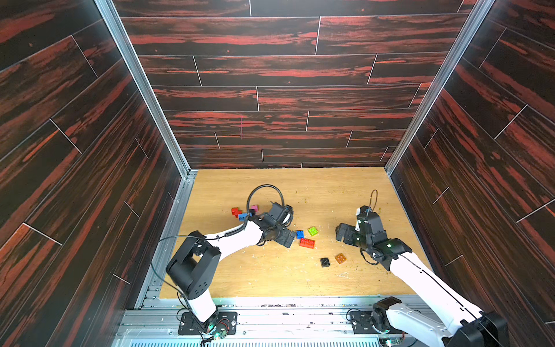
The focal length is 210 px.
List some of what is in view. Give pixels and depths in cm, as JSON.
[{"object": "orange square lego brick", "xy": [340, 258], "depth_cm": 89.0}]
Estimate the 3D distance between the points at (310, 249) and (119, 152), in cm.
82.4
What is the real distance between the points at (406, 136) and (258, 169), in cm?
78.6
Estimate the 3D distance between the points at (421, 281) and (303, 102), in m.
0.764
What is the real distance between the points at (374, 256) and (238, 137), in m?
0.802
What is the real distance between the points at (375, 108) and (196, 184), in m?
0.975
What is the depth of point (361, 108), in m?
0.948
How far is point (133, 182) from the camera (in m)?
0.824
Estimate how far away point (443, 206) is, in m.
0.844
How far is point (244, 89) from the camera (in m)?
0.877
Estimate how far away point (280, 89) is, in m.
0.877
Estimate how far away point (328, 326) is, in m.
0.757
